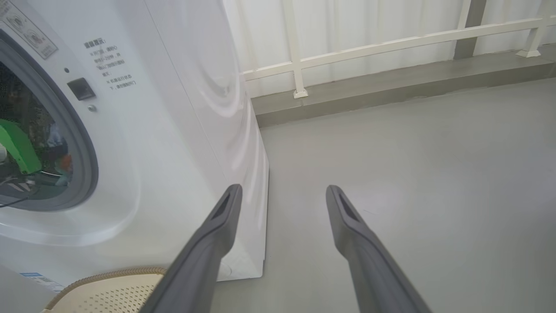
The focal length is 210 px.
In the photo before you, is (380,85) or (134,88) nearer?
(134,88)

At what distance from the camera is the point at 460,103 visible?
2.965 feet

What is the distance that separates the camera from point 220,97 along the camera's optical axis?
1.315 feet

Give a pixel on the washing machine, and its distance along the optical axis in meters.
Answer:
[173, 130], 0.248 meters

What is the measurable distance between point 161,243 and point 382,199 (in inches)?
22.23

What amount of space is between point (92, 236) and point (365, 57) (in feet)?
4.409

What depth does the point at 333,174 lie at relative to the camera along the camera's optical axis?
738 mm

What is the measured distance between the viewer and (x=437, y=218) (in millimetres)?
527

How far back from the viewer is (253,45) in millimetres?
1080

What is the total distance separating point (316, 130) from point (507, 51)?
1.158 m

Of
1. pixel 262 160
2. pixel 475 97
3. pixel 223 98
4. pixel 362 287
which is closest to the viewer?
pixel 362 287

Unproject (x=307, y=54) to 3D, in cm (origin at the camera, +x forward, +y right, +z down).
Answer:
(110.5, 16.5, -61.7)

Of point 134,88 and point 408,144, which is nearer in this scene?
point 134,88

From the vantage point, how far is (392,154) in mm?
748

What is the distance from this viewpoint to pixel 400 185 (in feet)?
2.076

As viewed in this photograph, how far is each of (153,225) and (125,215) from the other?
5.8 cm

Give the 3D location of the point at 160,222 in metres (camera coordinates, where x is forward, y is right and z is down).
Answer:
(0.354, -0.191, 0.082)

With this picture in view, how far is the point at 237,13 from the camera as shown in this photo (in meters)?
0.994
